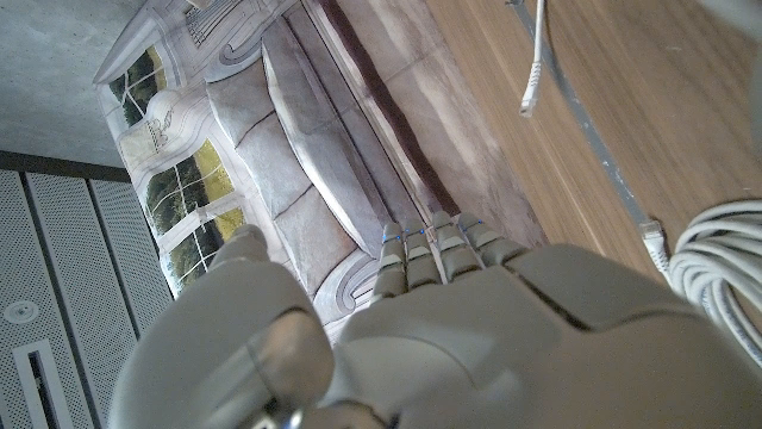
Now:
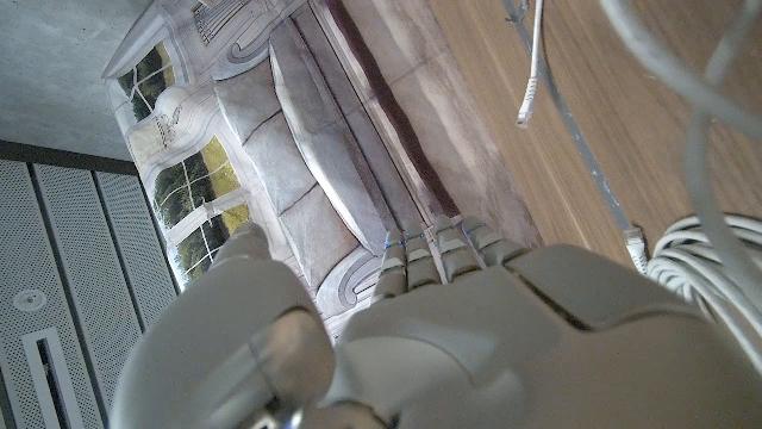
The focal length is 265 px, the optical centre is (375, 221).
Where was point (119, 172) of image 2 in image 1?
[113, 179]
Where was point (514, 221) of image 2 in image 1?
[517, 219]
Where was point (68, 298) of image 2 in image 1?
[61, 309]
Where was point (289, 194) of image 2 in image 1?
[284, 197]
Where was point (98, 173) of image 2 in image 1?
[92, 181]
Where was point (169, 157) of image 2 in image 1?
[161, 162]
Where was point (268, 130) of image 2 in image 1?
[261, 132]
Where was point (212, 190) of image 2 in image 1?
[205, 194]
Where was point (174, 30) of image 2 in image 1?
[165, 33]
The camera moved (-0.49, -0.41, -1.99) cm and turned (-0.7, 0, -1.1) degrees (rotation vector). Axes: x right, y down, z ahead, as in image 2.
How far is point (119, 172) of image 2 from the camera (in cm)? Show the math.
Match in image 1: (113, 179)
Lens distortion: small
Corrected for the turn = (113, 179) rotated by (0.7, 0, 1.1) degrees = (113, 171)
Parallax in x = 113 - 119 = -6 px, too small to triangulate
Depth by eye ≈ 132.5 cm
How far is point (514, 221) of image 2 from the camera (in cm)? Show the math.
Match in image 1: (517, 219)
Lens distortion: small
Corrected for the turn = (517, 219) rotated by (0.7, 0, 1.1) degrees = (517, 218)
Parallax in x = 517 - 514 = 3 px, too small to triangulate
Depth by eye ≈ 52.2 cm
